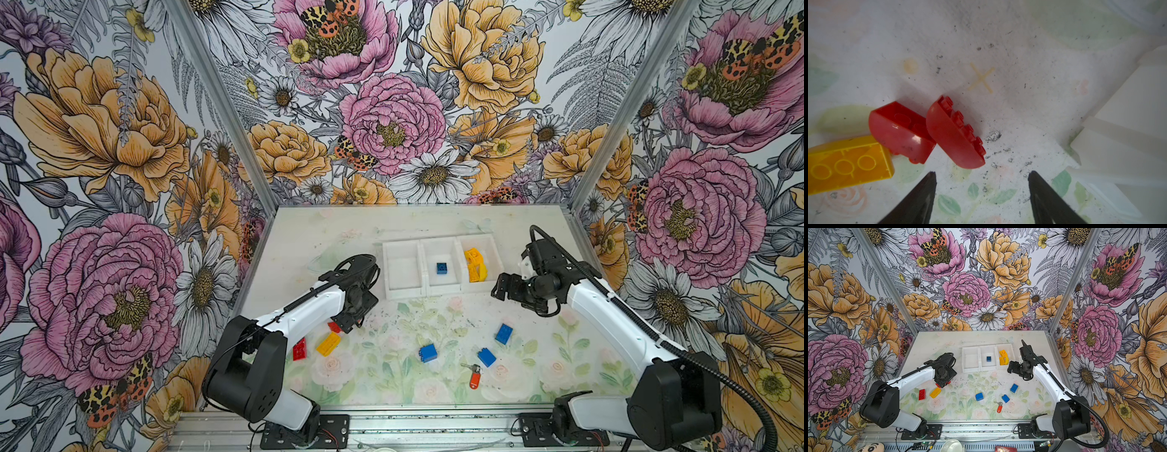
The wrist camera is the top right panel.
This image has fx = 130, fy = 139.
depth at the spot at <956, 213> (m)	0.15
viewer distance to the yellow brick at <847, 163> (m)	0.10
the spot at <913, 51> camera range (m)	0.11
